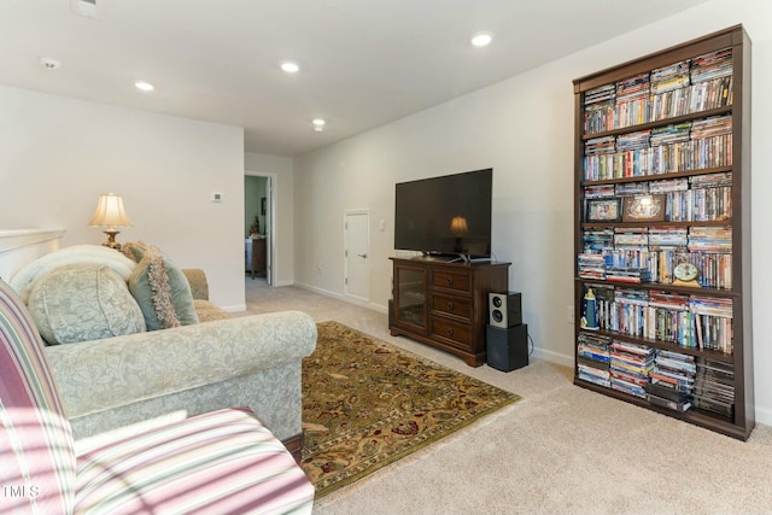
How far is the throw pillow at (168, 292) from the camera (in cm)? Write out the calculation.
Opposite edges: (140, 243), (162, 329)
Physical size ≈ 38.1 cm
Apparent size = √((162 − 140)² + (329 − 243)²) = 89 px
Focal length ≈ 380 px
Depth = focal length × physical size / apparent size = 380 × 38.1 / 89 = 162.7 cm
